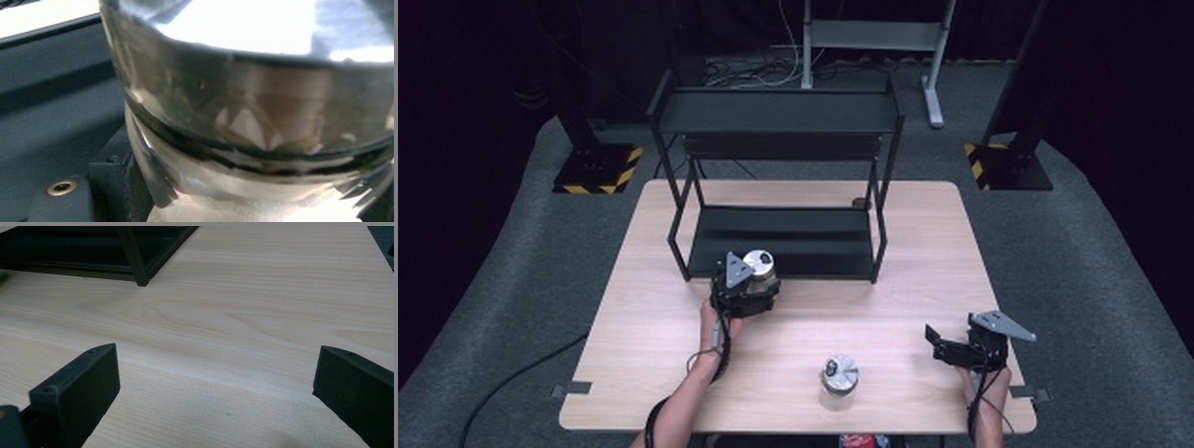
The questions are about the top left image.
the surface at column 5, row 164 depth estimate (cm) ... 17.5
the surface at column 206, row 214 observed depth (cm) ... 6.5
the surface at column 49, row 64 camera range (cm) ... 24.2
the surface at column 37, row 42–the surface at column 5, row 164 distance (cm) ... 12.9
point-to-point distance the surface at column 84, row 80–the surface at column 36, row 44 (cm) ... 7.2
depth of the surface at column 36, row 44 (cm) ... 26.1
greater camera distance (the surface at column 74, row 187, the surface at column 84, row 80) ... surface at column 84, row 80
